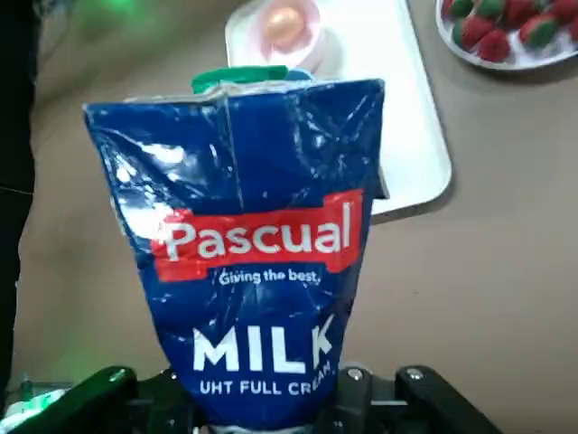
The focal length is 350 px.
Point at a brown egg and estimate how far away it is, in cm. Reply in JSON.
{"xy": [285, 24], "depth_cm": 48.4}
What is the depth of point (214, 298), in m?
0.078
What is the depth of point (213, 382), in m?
0.083
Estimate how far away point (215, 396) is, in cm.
8.4
